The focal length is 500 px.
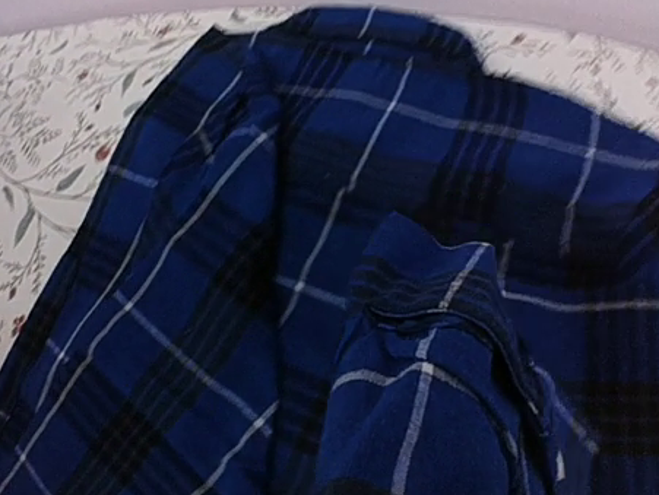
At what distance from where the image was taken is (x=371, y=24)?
33.3 cm

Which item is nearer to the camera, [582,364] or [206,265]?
[582,364]

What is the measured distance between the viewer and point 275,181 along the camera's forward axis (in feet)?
0.93

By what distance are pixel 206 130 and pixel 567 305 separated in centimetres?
24.3

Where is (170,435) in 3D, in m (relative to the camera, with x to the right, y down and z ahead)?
(-0.082, 0.098, 0.237)

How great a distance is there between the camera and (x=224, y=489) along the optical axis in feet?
0.72

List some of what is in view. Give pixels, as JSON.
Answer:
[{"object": "sleeve cuff", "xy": [450, 402]}]

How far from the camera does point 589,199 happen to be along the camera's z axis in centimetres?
24.7

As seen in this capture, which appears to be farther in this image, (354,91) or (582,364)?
(354,91)

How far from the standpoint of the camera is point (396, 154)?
0.29 metres

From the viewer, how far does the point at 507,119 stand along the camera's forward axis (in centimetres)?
28.1

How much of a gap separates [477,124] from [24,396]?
33.2 cm

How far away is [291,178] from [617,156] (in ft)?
0.63

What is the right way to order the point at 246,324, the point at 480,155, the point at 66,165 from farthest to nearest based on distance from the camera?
the point at 66,165
the point at 480,155
the point at 246,324

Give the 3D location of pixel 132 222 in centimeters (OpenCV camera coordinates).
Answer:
(-12.6, -1.7, 30.1)

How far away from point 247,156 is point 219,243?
0.05 metres

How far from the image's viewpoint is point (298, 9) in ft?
1.30

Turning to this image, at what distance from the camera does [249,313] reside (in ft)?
0.83
